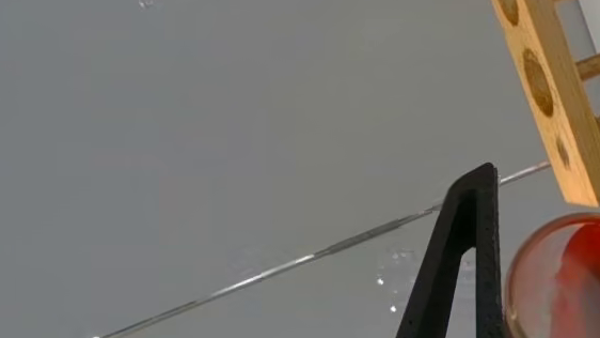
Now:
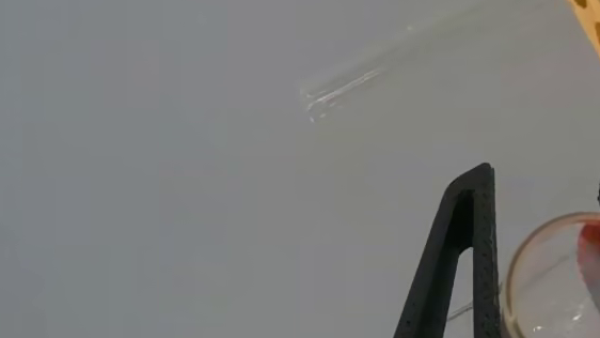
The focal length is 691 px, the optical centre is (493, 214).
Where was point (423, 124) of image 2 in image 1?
[293, 49]
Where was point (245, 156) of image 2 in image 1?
[76, 50]
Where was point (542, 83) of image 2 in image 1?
[430, 28]
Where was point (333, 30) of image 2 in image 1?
out of view
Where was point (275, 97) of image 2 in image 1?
out of view
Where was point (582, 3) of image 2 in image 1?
out of view
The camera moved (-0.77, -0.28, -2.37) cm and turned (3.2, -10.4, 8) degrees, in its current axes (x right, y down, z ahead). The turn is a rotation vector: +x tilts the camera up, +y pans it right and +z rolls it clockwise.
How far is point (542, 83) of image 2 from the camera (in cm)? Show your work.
Same point in image 1: (430, 28)
Lens distortion: small
Corrected for the turn = (430, 28) rotated by (-3.2, 10.4, -8) degrees = (533, 71)
Shift in y = 71 - 83 = -12 px
Pixels from centre = 71 - 214 = -143 px
Depth = (focal length * move down - pixels from centre * move ahead) / shift = (691 * (-0.28) - (-143) * (-2.37)) / (-12) = (-193.48 - 338.91) / (-12) = -532.39 / (-12) = 44.4 cm
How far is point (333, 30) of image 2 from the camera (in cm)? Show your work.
Same point in image 1: out of view, so can't triangulate
Depth: about 44.5 cm
